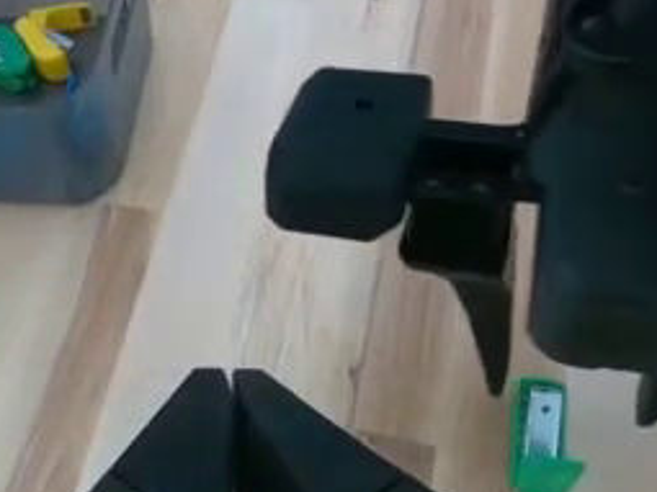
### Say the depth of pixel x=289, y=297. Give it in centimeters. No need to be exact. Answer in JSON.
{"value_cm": 36}

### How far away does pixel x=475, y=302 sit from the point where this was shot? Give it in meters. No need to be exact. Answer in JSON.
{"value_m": 0.26}

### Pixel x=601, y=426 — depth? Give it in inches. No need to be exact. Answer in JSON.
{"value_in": 13}

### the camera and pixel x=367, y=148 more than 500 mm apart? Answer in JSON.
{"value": false}

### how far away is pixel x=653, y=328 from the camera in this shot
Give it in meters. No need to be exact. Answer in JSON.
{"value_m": 0.17}

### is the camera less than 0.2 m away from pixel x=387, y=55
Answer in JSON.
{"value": false}

